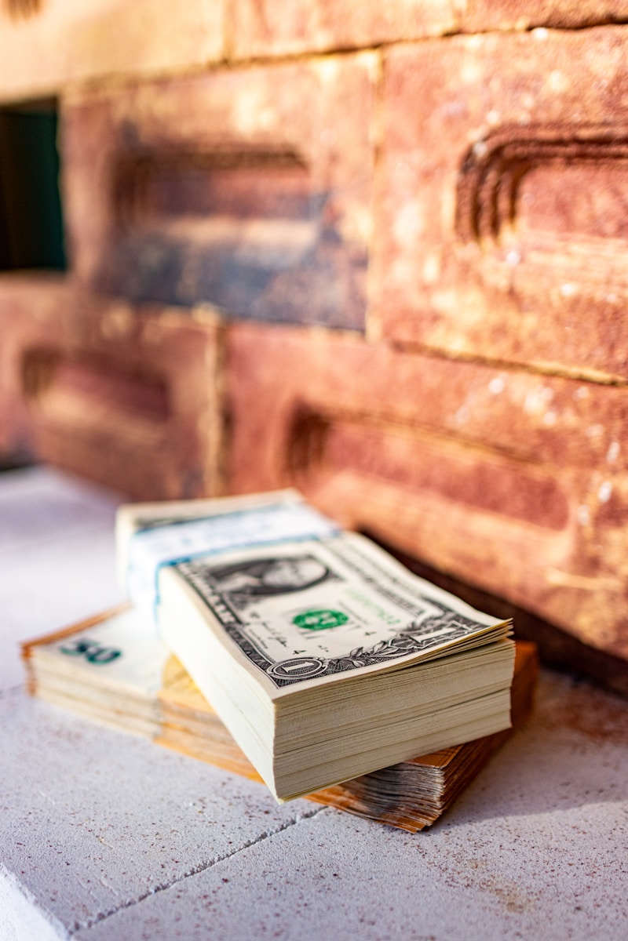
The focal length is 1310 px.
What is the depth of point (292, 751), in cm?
30.8
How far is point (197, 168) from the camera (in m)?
0.489
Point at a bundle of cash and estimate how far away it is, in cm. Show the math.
Pixel: (188, 724)
Edges: (27, 660), (471, 777)
Span in the image = √((471 - 27)² + (777 - 660)²) = 459 px
Real span ≈ 12.5 cm
Depth = focal length × real span / span in the image = 1310 × 12.5 / 459 = 35.7 cm
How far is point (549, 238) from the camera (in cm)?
38.0
